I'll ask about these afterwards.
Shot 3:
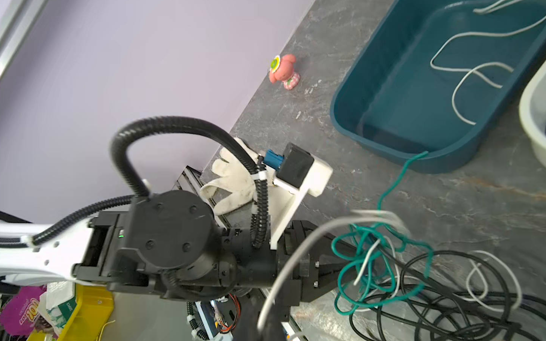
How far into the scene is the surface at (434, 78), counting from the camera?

Roughly 336 millimetres

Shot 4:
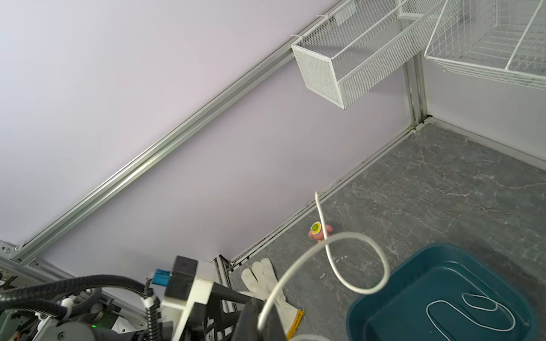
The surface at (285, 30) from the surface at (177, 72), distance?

Roughly 238 millimetres

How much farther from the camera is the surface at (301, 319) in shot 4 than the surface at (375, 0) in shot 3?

96 millimetres

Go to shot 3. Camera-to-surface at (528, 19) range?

Roughly 296 millimetres

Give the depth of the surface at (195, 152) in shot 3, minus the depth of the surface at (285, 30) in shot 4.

107 millimetres

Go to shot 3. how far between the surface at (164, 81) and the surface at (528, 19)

Roughly 561 millimetres

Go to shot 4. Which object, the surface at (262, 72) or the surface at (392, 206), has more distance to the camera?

The surface at (392, 206)

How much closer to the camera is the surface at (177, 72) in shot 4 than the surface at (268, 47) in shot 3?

138 millimetres

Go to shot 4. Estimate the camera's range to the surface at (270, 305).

Roughly 89 millimetres

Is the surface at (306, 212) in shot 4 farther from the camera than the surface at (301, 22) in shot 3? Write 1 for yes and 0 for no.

1

